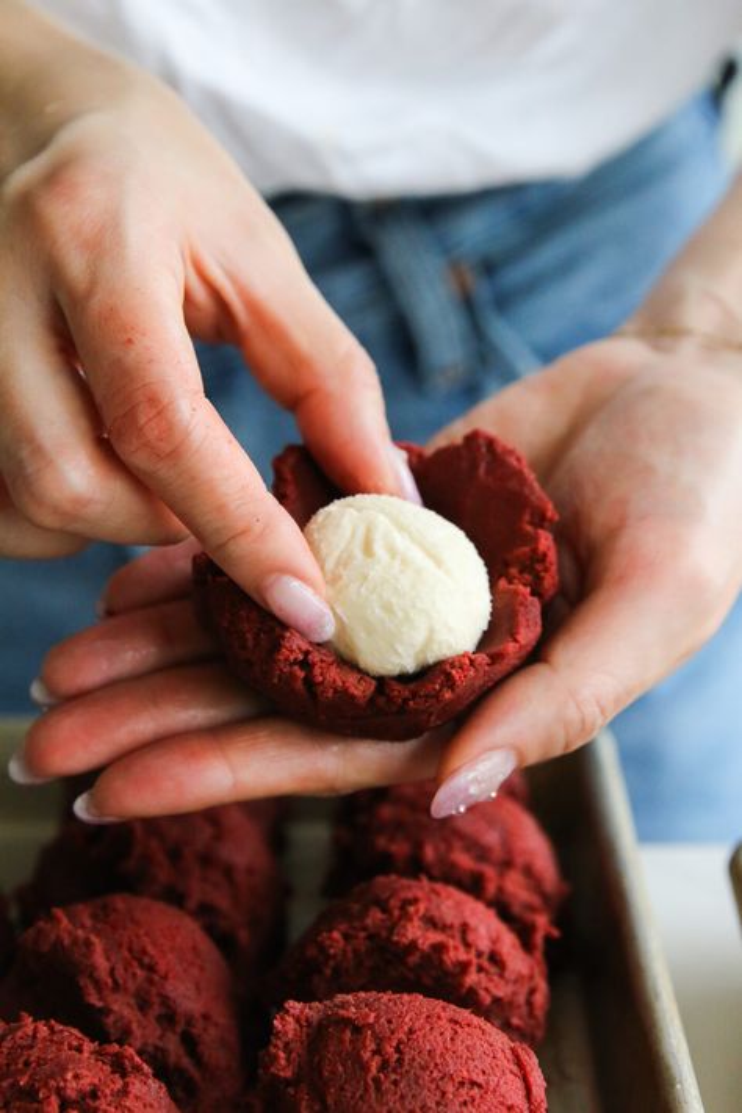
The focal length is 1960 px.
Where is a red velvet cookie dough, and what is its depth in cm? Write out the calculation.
Position in the image: (442, 686)
Edges: (251, 686), (551, 507)
Span in the image = sqrt((551 - 251)^2 + (686 - 507)^2) = 349 px
Real span ≈ 7.4 cm
Depth = focal length * real span / span in the image = 1960 * 7.4 / 349 = 41.6 cm
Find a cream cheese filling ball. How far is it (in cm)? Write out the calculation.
Position in the image: (398, 583)
Edges: (331, 503), (457, 651)
Span in the image = sqrt((457 - 331)^2 + (651 - 503)^2) = 194 px
Real span ≈ 4.2 cm
Depth = focal length * real span / span in the image = 1960 * 4.2 / 194 = 42.4 cm
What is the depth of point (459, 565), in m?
0.426
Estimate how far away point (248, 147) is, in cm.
51.2
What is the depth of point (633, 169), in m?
0.560
